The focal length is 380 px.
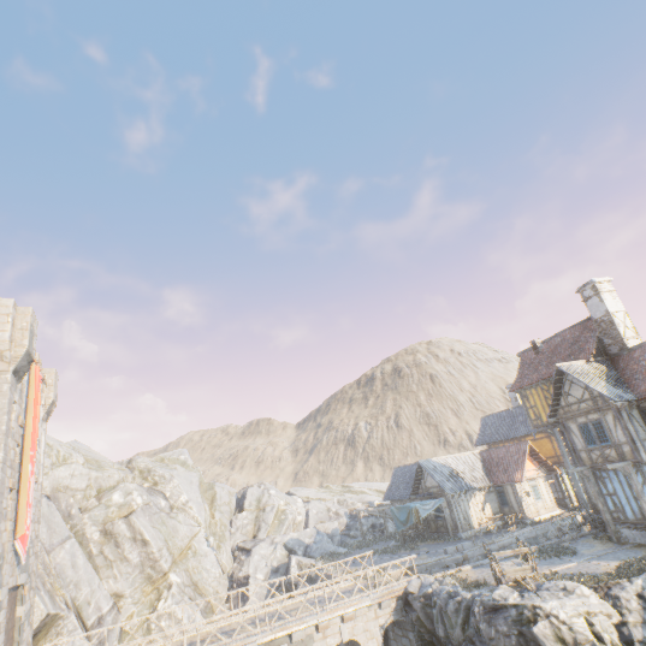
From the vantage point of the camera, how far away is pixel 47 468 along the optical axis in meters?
26.9

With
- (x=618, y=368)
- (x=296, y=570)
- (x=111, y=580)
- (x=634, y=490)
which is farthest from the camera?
(x=296, y=570)

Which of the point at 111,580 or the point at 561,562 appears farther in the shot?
the point at 111,580

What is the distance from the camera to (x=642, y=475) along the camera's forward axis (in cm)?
2030

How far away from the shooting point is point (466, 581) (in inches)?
717

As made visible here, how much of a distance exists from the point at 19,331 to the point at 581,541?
31.6 meters

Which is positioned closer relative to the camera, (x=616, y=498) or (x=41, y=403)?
(x=41, y=403)

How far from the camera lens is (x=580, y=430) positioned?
2339 cm

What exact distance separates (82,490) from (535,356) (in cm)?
3691

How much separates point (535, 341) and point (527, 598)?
19.7 meters

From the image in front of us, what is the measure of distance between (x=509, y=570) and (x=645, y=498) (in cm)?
917

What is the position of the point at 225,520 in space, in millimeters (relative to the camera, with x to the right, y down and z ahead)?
(-10027, 20210, 37647)

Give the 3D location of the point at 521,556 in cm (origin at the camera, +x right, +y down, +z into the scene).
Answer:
(908, 1083, 1766)

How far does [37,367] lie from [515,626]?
23.4 m

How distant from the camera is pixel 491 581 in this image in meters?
18.5

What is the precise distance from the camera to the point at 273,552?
33777mm

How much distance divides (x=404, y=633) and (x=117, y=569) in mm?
20807

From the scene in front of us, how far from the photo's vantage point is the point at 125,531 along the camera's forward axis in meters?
28.6

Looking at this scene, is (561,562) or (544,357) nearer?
(561,562)

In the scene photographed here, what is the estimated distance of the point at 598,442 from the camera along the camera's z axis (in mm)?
22336

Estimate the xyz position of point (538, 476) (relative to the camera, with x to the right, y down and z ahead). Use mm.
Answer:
(18760, 13668, 34096)

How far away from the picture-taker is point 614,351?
966 inches

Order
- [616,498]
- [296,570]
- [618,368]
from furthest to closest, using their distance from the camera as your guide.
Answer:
[296,570] > [618,368] > [616,498]
